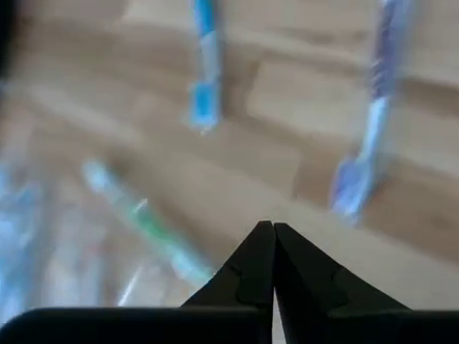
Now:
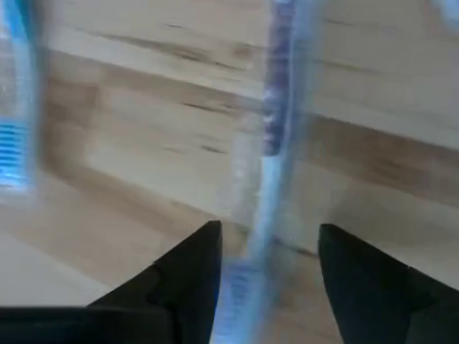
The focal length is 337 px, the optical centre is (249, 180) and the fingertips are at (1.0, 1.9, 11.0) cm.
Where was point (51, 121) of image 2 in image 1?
[228, 86]
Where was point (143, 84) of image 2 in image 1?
[290, 59]
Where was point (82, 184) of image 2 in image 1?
[248, 124]
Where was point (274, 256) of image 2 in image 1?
[376, 161]
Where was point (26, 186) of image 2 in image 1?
[217, 125]
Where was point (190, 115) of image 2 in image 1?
[321, 78]
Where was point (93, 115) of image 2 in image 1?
[256, 81]
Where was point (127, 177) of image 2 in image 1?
[279, 119]
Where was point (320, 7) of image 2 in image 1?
[412, 5]
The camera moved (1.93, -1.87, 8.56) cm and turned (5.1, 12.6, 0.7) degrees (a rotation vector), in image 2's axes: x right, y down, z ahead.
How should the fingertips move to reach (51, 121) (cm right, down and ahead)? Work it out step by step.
Match in image 1: (228, 86)
Lens distortion: small
Without the rotation = (228, 86) rotated by (-5.1, -12.6, -0.7) degrees = (152, 115)
Disparity in x = 152 - 51 = 101 px
Pixels from centre = 152 - 249 = -97 px
Depth = (focal length × move right - pixels from centre × move ahead) / disparity = (337 × 1.93 - (-97) × 8.56) / 101 = (650.41 - (-830.32)) / 101 = 1480.73 / 101 = 14.7 cm
Right of the camera = (x - centre x) × depth / focal length = (51 - 249) × 14.7 / 337 = -8.6 cm
Down from the camera = (y - centre y) × depth / focal length = (121 - 180) × 14.7 / 337 = -2.6 cm
Offset = (right, down, depth) - fingertips = (-8.6, -2.6, 14.7) - (1.0, 1.9, 11.0) = (-9.6, -4.5, 3.7) cm
Is that point where the fingertips would close? no
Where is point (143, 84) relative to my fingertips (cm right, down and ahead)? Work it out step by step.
Match in image 1: (290, 59)
Lens distortion: small
Without the rotation = (290, 59) rotated by (-5.1, -12.6, -0.7) degrees = (214, 92)
Disparity in x = 214 - 143 = 71 px
Pixels from centre = 214 - 249 = -35 px
Depth = (focal length × move right - pixels from centre × move ahead) / disparity = (337 × 1.93 - (-35) × 8.56) / 71 = (650.41 - (-299.6)) / 71 = 950.01 / 71 = 13.4 cm
Right of the camera = (x - centre x) × depth / focal length = (143 - 249) × 13.4 / 337 = -4.2 cm
Down from the camera = (y - centre y) × depth / focal length = (84 - 180) × 13.4 / 337 = -3.8 cm
Offset = (right, down, depth) - fingertips = (-4.2, -3.8, 13.4) - (1.0, 1.9, 11.0) = (-5.2, -5.7, 2.4) cm
Is that point where the fingertips would close? no
